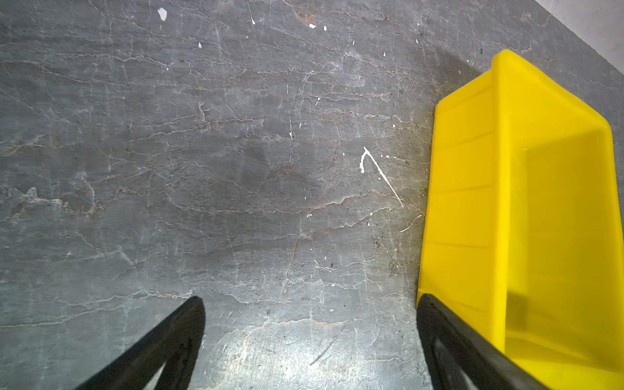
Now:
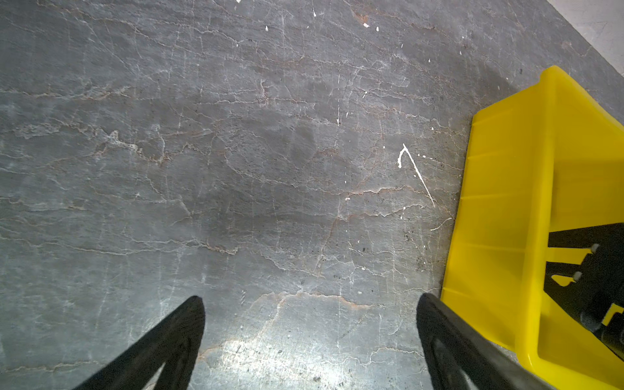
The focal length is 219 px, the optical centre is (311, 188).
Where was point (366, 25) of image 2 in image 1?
[312, 26]
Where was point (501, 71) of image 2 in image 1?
[461, 54]
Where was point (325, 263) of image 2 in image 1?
[292, 287]
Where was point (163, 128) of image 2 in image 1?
[90, 175]
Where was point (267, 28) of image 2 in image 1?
[200, 45]
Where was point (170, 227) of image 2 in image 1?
[112, 281]
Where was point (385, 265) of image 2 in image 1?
[356, 276]
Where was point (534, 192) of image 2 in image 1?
[494, 186]
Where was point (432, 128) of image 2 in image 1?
[393, 125]
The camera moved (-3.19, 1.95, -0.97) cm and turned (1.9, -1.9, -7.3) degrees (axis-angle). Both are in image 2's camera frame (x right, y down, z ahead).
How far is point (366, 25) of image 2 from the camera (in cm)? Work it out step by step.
Same point in image 1: (312, 26)
Lens distortion: small, but non-square pixels can throw off triangulation
Depth ~ 23.4 cm
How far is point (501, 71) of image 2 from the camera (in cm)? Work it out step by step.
Same point in image 1: (461, 54)
Lens distortion: small, but non-square pixels can throw off triangulation
Depth ~ 29.7 cm
